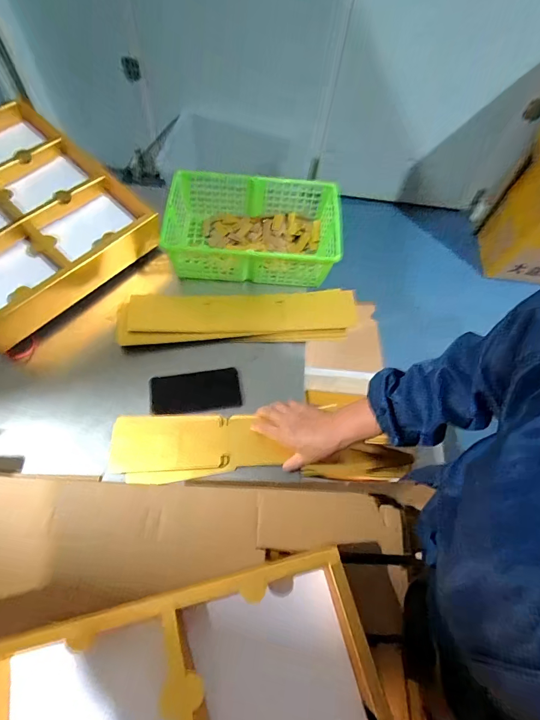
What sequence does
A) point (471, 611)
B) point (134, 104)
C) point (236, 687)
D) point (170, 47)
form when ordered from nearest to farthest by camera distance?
point (471, 611)
point (236, 687)
point (170, 47)
point (134, 104)

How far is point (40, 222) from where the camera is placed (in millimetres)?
642

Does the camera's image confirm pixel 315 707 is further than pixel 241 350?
No

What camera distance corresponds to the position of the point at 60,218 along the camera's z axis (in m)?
0.662

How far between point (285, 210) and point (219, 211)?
148mm

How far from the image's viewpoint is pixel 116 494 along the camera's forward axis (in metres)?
0.468

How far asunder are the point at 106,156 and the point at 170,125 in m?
0.425

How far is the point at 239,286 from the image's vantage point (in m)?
0.753

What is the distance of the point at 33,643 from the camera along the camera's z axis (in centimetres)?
32.8

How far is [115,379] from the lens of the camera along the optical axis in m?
0.647

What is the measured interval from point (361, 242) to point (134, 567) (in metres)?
1.765

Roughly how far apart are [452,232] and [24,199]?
70.16 inches

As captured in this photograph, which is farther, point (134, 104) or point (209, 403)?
point (134, 104)

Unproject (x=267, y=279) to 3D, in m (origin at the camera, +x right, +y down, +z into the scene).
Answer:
(-0.009, -0.164, 0.733)

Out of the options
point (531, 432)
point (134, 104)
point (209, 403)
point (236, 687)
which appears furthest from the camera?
point (134, 104)

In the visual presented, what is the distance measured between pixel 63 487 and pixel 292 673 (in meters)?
0.383

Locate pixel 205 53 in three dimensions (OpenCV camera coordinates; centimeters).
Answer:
(-19.1, -87.8, 104.4)

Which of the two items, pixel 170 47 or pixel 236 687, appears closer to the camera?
pixel 236 687

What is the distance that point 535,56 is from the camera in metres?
1.305

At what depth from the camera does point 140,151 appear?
1.631 m

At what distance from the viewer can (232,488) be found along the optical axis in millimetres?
482

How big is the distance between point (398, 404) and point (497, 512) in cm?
22.3

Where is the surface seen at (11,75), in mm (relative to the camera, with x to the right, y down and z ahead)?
(-1050, -1149, 1415)
